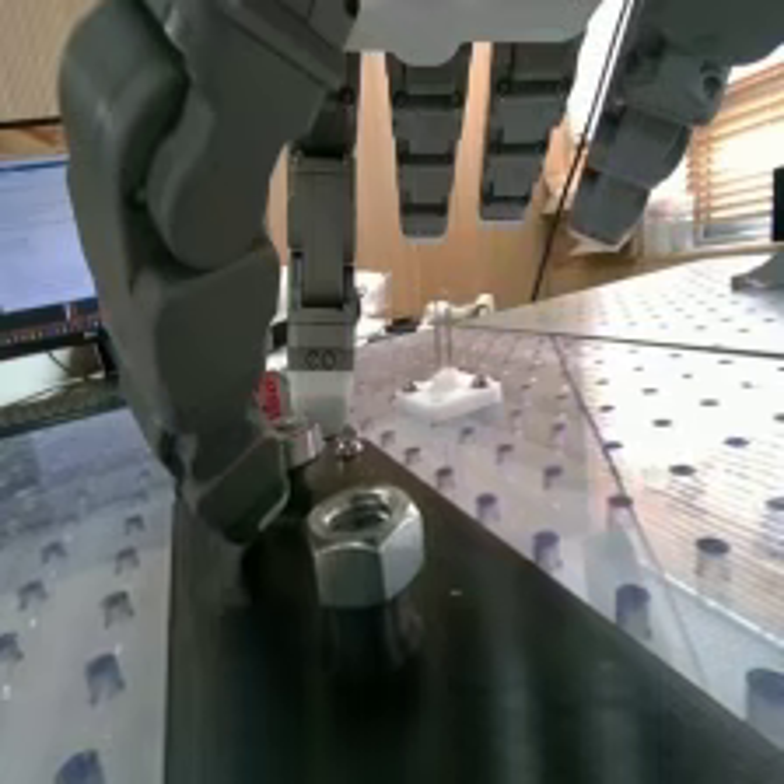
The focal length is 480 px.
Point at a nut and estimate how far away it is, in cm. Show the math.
Pixel: (365, 544)
Endpoints: (313, 547), (421, 547)
Size in pixels = 421 - 313 = 108 px
Real size ≈ 1.8 cm
Depth = focal length · real size / size in pixels = 480 · 1.8 / 108 = 8.0 cm
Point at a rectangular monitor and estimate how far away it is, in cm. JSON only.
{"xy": [47, 288], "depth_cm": 90.4}
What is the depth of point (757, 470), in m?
0.128
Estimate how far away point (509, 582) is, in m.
0.092
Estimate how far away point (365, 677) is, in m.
0.076
